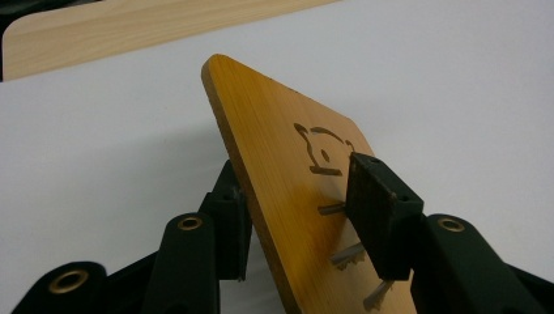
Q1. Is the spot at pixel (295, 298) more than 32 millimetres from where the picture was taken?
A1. yes

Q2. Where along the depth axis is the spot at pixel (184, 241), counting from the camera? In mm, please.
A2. 61 millimetres

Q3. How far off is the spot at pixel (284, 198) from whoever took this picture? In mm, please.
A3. 77 millimetres

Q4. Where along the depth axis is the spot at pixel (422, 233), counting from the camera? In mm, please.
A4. 67 millimetres

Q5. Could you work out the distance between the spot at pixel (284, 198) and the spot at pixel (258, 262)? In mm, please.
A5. 102 millimetres

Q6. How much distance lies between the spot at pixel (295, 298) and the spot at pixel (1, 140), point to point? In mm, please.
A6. 227 millimetres

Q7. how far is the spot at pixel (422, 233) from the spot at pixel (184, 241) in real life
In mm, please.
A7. 55 millimetres

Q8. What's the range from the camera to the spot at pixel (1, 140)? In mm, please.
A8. 186 millimetres

